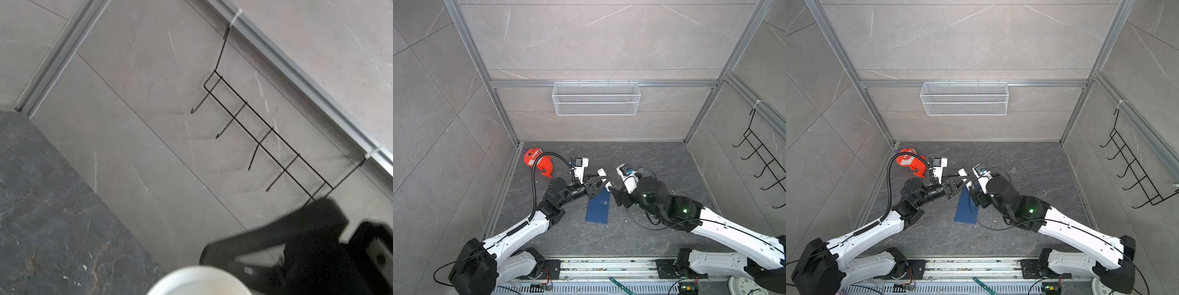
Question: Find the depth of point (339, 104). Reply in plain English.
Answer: Roughly 25.3 in.

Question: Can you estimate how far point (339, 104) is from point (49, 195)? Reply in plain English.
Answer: Roughly 23.1 in in a straight line.

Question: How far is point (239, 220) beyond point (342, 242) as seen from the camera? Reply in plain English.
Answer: 21.2 in behind.

